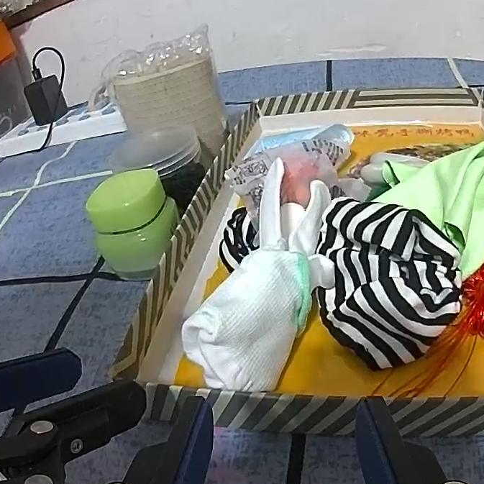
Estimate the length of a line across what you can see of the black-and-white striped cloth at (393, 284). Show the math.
Physical span ≈ 6.1 cm
Endpoints: (335, 283), (460, 287)
Span in pixels = √((460 − 335)² + (287 − 283)²) = 125 px
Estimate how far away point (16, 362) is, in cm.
14.6
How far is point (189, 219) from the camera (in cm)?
27.6
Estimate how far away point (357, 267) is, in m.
0.207
